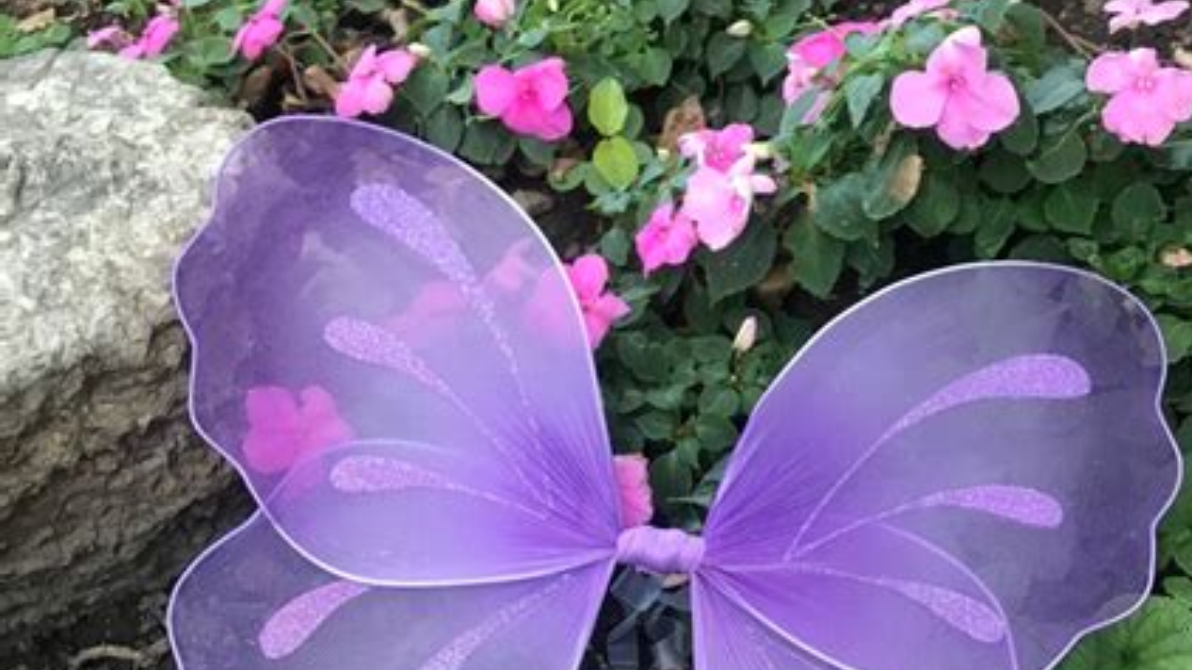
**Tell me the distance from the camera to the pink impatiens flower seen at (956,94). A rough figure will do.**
1023 millimetres

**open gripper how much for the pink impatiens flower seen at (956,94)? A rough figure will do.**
48 millimetres

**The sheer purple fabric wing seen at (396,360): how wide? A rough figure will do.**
145 millimetres

